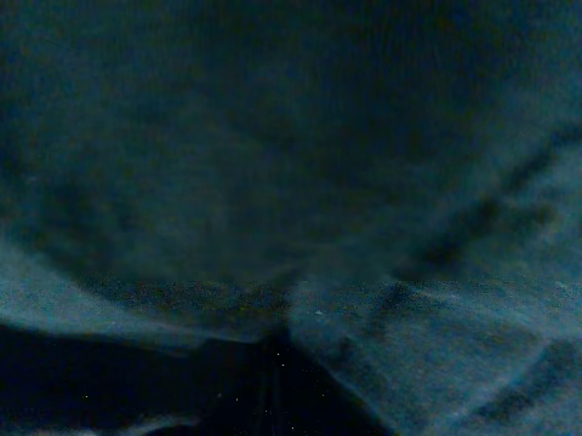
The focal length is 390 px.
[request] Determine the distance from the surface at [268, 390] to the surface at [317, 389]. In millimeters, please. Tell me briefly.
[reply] Approximately 9 mm.
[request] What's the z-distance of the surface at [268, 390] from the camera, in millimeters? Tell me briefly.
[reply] About 68 mm.
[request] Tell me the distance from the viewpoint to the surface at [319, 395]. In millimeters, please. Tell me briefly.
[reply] Around 69 mm.
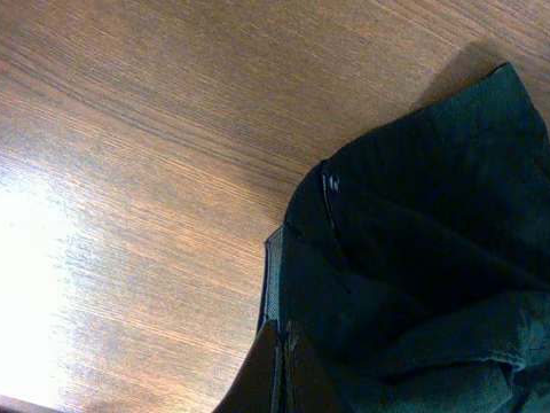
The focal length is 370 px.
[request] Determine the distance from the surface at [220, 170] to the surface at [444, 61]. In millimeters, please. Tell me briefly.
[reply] Approximately 208 mm.
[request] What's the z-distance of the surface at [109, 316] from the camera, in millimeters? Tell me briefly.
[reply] About 355 mm.
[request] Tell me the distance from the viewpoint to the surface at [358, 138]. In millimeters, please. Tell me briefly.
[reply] Around 316 mm.
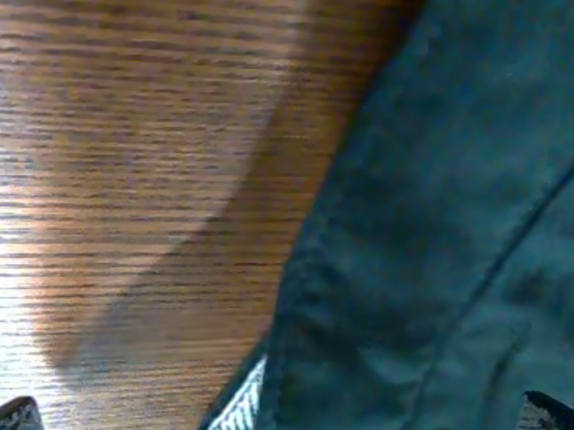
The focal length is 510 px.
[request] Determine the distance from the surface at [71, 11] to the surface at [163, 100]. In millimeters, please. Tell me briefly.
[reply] Approximately 16 mm.
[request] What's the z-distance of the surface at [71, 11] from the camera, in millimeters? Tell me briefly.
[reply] About 67 mm.
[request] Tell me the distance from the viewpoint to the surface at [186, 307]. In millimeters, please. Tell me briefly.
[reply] Around 96 mm.
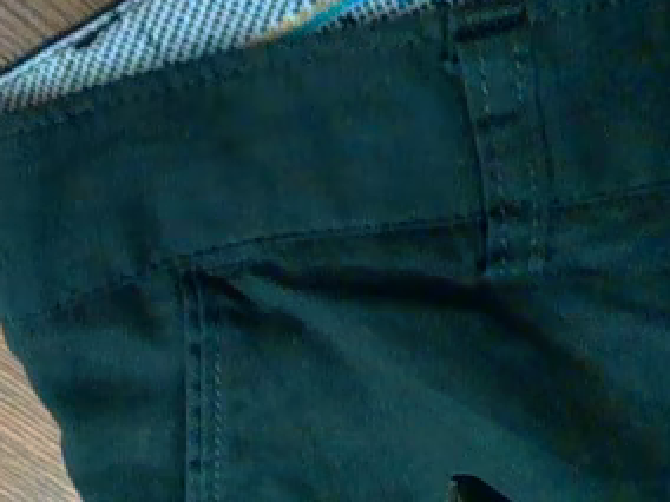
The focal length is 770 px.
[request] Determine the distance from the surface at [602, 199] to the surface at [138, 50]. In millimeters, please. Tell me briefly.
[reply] Approximately 92 mm.
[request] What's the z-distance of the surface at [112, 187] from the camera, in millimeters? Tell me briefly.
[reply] About 149 mm.
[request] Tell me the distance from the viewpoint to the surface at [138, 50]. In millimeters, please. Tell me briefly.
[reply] Around 140 mm.
